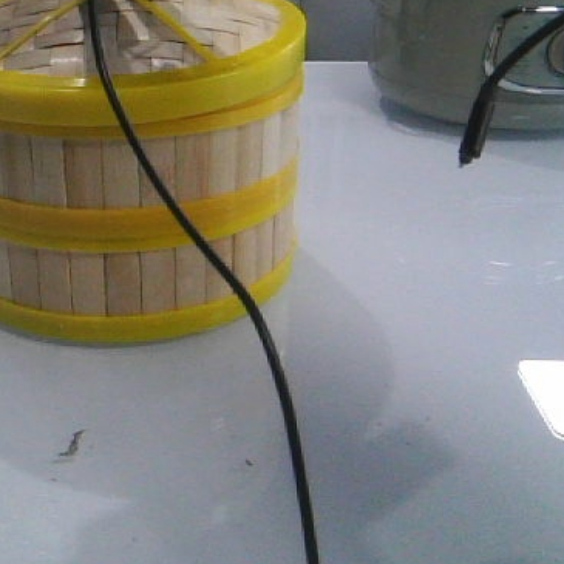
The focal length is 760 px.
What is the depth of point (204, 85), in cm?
35.4
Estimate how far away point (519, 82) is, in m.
0.64
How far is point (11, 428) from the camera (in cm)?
34.7
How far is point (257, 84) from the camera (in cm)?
37.2
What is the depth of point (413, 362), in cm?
39.2
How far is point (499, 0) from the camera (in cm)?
63.4
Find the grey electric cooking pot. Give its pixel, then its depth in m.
(450, 10), 0.659 m
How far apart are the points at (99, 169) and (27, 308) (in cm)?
9.1
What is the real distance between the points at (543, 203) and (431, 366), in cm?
24.7
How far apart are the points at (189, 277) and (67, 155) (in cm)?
9.1
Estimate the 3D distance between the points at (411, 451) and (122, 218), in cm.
16.9
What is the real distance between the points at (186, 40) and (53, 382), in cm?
18.3
